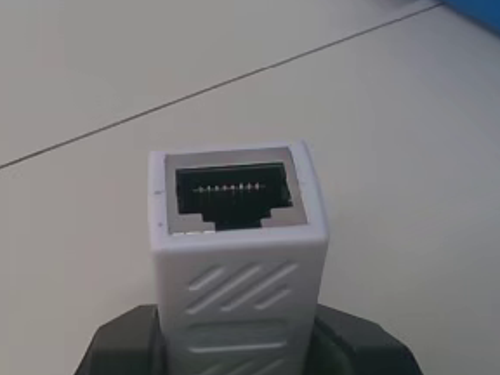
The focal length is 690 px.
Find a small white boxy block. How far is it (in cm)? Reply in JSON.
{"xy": [238, 235], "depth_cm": 7.9}
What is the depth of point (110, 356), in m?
0.079
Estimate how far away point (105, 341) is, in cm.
8.4
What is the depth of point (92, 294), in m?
0.117
